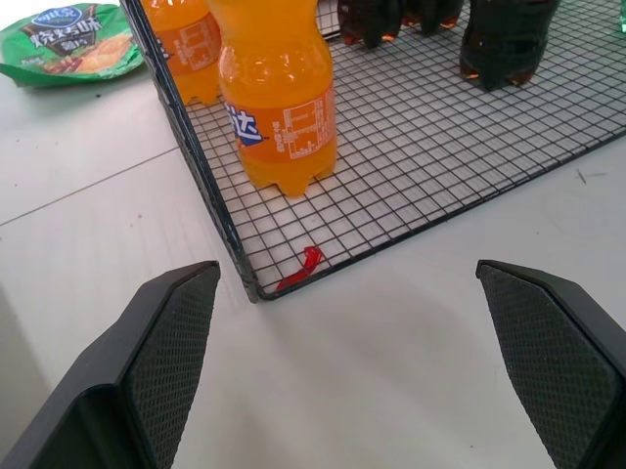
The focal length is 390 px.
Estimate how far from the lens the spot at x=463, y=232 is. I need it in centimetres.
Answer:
About 21.2 cm
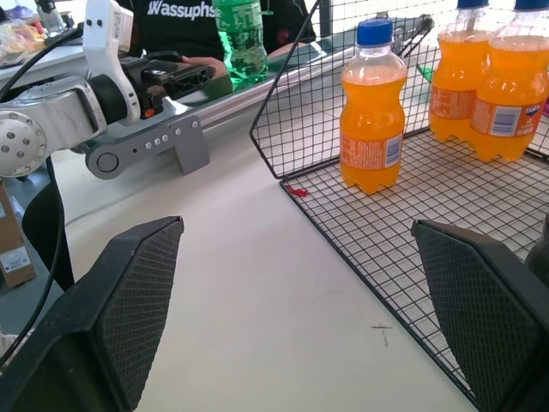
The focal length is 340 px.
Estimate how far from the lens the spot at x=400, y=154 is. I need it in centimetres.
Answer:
About 33.0 cm
